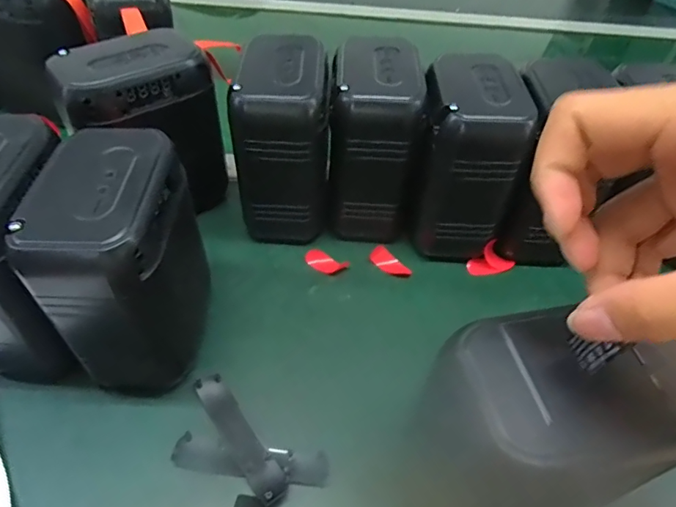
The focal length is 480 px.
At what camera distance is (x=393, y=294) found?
0.43 m

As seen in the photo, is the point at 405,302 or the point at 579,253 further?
the point at 405,302

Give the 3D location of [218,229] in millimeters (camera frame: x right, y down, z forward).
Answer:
(-115, -23, 459)

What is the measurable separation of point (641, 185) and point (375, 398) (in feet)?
0.80

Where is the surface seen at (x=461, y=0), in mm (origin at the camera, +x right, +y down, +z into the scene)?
(271, -555, 1045)

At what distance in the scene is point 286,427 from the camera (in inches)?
13.29

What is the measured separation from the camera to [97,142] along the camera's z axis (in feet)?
0.96

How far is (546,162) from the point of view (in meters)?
0.17

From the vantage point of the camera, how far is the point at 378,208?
0.43 metres

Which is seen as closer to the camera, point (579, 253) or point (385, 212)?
point (579, 253)

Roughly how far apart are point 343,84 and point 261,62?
6.7 centimetres

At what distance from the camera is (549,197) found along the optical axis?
6.82 inches

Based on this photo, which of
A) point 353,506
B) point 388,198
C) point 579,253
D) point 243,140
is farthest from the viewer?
point 388,198

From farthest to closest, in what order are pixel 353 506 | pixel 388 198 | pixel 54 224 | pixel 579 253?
pixel 388 198 > pixel 353 506 > pixel 54 224 > pixel 579 253

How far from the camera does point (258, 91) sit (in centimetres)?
35.2

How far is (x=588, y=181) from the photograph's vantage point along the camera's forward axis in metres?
0.19

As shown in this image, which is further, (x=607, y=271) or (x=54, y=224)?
(x=54, y=224)

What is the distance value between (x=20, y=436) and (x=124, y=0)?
0.39 metres

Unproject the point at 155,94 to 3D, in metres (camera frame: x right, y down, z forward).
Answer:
(-0.143, -0.125, 0.374)

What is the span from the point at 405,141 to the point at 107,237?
0.23 meters

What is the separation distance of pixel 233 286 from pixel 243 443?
0.14m

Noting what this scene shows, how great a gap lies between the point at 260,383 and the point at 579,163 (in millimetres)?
269

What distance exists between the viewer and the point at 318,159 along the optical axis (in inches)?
14.92
